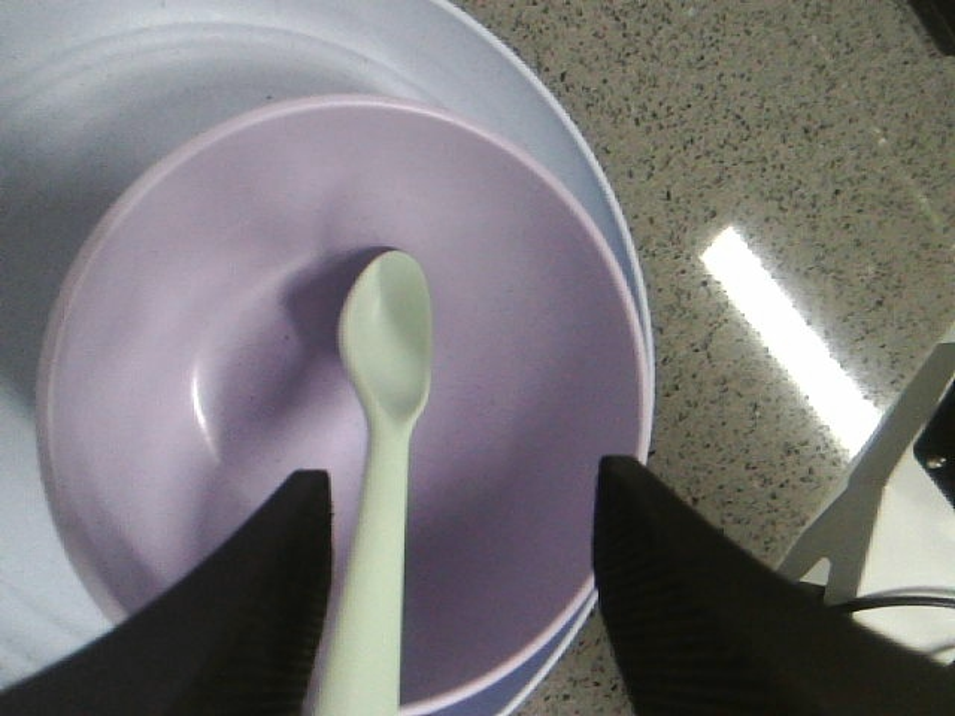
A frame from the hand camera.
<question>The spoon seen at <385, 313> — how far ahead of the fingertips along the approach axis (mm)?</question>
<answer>93 millimeters</answer>
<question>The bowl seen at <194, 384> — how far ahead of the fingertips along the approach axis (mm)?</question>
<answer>74 millimeters</answer>
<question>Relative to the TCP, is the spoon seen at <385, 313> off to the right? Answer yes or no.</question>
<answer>No</answer>
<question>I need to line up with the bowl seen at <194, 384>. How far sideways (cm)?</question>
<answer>Left 7.0 centimeters</answer>
